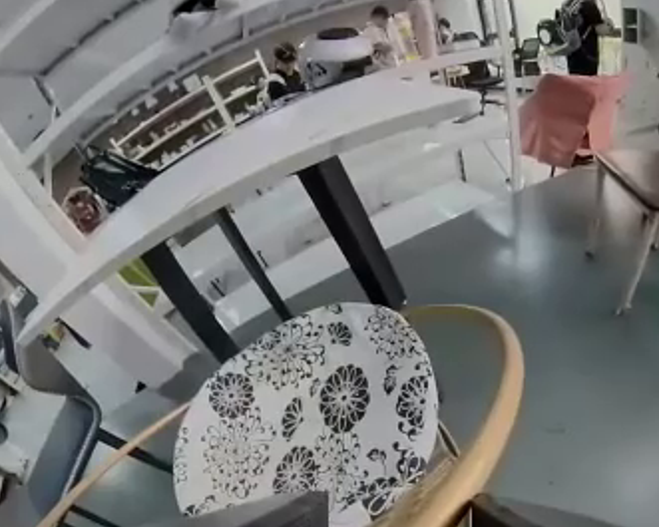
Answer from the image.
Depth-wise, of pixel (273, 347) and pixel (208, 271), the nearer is pixel (273, 347).
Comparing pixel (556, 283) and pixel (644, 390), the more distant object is pixel (556, 283).
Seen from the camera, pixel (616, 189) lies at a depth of one hundred fifteen centimetres.
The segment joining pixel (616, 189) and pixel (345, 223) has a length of one hundred fifty-eight centimetres.
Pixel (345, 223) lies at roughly forty-nine centimetres from the camera.
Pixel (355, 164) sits one hundred fifty-two centimetres from the camera.
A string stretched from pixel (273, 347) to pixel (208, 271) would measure ninety-one centimetres.
